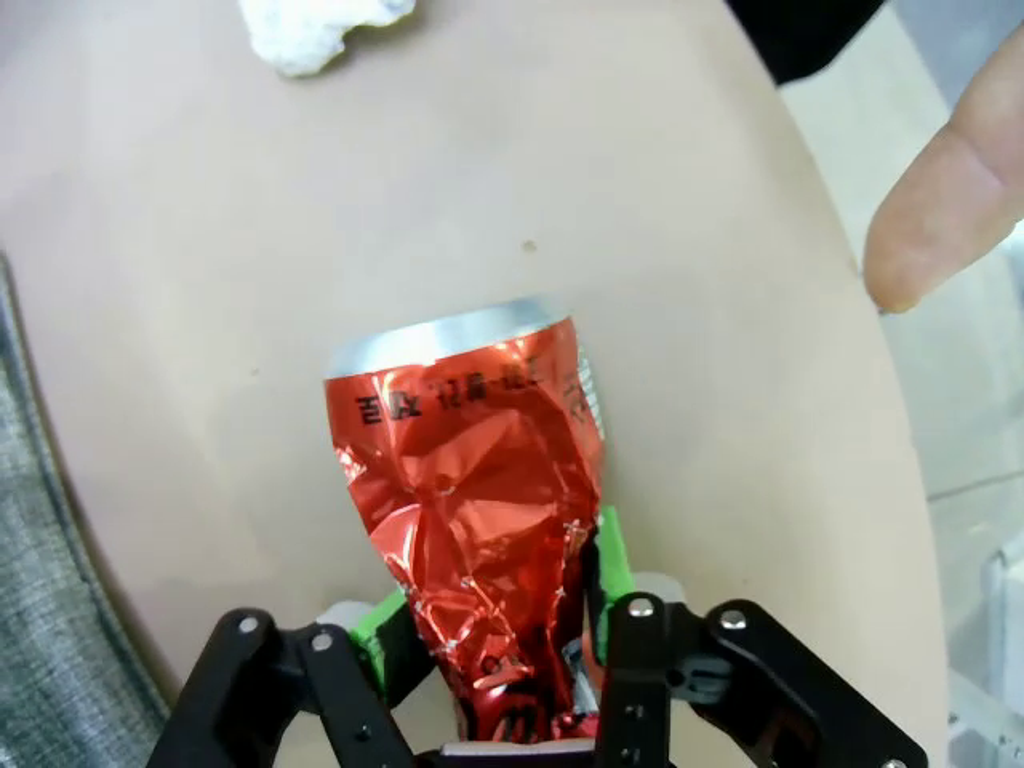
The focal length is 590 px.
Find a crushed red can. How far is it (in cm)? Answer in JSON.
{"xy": [464, 416], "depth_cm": 10.2}
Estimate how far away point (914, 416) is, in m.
1.03
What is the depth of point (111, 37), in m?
0.15
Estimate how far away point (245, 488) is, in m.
0.16
